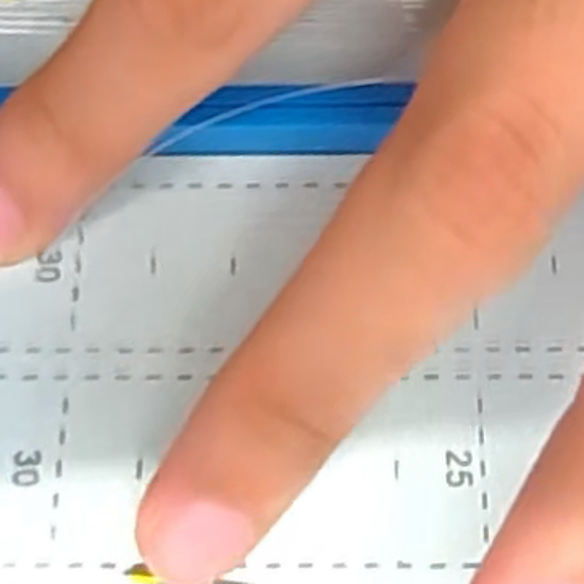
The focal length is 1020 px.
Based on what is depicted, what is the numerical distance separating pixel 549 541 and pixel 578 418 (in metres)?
0.011

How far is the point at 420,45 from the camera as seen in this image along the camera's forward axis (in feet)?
0.455

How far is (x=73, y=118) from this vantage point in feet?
0.377

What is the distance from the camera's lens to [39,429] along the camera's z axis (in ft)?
0.401

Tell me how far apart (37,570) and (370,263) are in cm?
5.5

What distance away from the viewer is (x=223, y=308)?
0.415 feet

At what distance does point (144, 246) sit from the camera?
0.425 feet

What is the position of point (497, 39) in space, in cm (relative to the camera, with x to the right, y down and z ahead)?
(1.8, -2.3, 9.1)

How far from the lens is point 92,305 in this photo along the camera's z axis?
0.418ft

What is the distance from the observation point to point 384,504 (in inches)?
4.63

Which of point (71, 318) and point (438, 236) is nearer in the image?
point (438, 236)

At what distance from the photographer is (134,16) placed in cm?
10.9

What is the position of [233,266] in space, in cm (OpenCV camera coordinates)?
(-0.7, -0.3, 12.8)

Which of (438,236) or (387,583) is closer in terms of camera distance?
(438,236)

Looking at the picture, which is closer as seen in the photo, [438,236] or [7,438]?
[438,236]

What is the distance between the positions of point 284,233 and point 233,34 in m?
0.030

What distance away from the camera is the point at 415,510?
11.7 cm

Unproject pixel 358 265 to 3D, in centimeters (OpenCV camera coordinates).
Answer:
(0.6, -0.2, 9.4)

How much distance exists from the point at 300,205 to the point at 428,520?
0.042 metres

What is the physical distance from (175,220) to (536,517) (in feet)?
0.207
